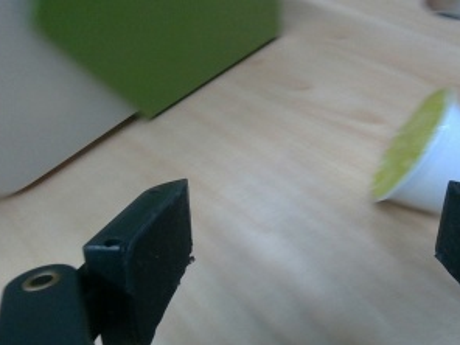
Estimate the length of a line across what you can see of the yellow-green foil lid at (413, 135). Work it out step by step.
True size ~ 5.3 cm
Edges: (376, 199), (441, 90)
Size in the image = sqrt((441 - 376)**2 + (199 - 90)**2) = 127 px
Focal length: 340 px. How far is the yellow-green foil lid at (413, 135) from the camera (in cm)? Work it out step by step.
Distance = focal length * true size / size in the image = 340 * 5.3 / 127 = 14.2 cm
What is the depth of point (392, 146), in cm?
16.8
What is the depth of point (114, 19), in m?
0.149
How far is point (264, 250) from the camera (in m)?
0.144
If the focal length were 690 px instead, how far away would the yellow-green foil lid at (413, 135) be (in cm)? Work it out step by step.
Distance = focal length * true size / size in the image = 690 * 5.3 / 127 = 28.8 cm
